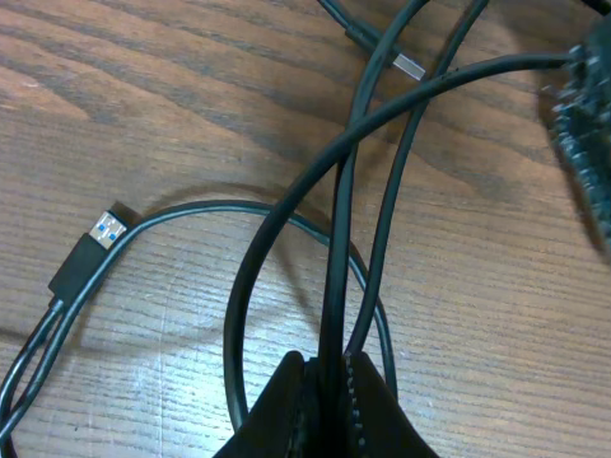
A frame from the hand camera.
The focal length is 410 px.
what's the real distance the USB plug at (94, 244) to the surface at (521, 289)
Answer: approx. 0.180 meters
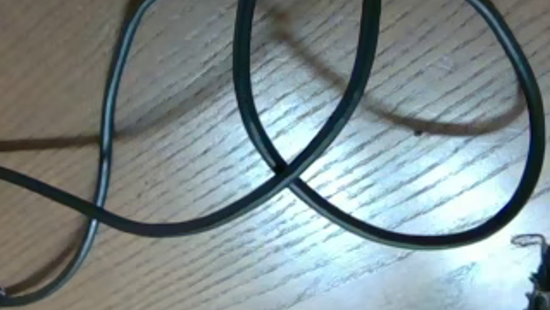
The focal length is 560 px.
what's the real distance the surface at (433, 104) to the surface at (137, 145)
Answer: approx. 0.105 meters
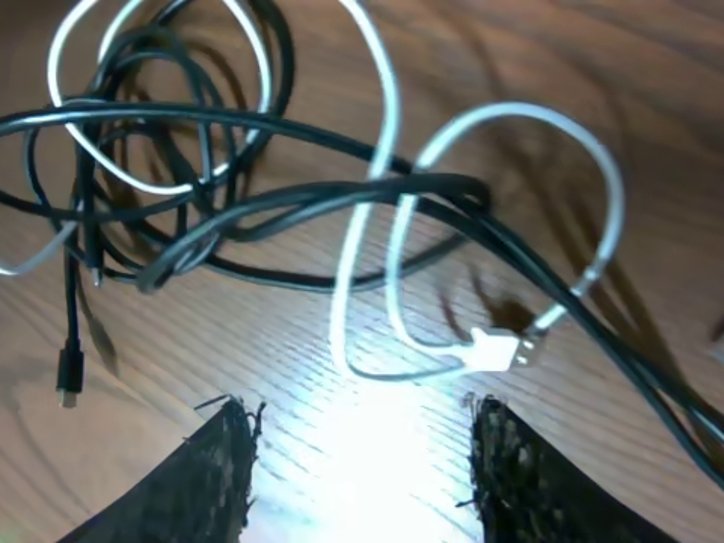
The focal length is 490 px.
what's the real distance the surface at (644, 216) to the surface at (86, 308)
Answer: approx. 0.247 meters
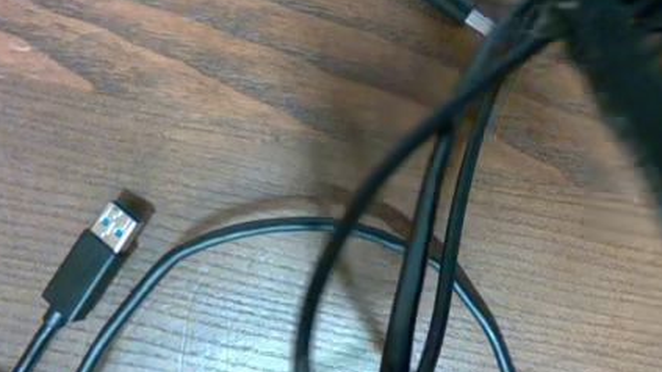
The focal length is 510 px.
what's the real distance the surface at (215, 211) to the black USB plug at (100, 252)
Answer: approx. 0.039 meters
